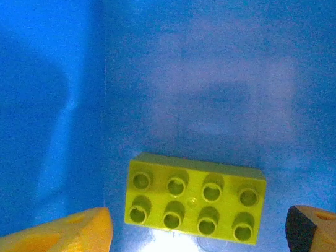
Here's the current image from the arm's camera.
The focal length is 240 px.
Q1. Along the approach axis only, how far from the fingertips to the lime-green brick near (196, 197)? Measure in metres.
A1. 0.023

